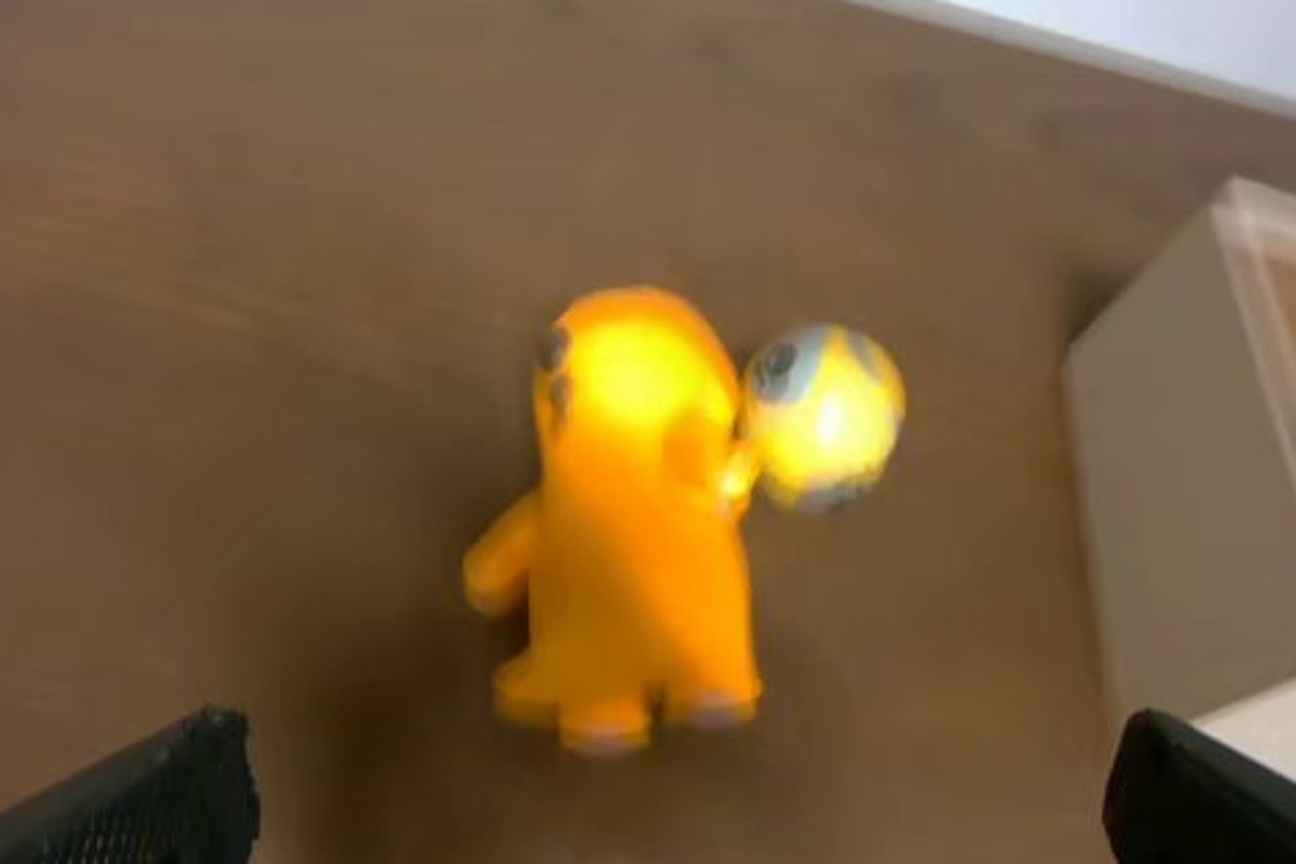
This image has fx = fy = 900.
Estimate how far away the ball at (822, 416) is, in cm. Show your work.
Physical span ≈ 6.4 cm
Edge pixels: (822, 325), (822, 508)
Span in pixels = 508 - 325 = 183 px
Distance = focal length × physical span / span in pixels = 900 × 6.4 / 183 = 31.5 cm
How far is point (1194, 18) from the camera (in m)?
0.563
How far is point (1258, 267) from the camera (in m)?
0.335
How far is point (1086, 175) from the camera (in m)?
0.502
